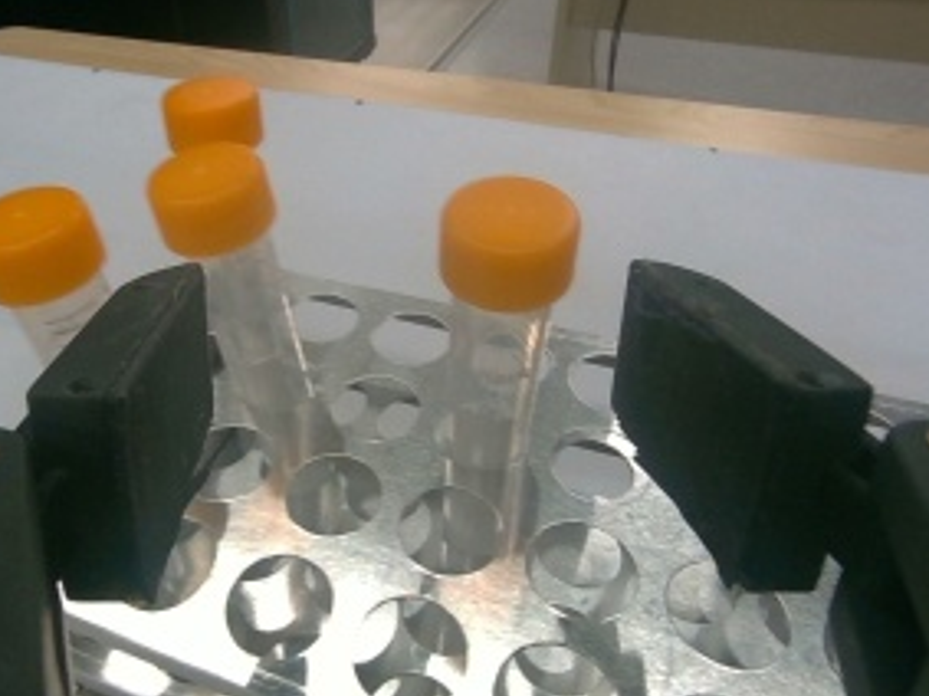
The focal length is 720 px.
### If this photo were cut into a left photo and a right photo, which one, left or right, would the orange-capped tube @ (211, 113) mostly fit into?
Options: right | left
left

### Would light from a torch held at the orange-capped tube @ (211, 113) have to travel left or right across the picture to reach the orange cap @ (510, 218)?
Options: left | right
right

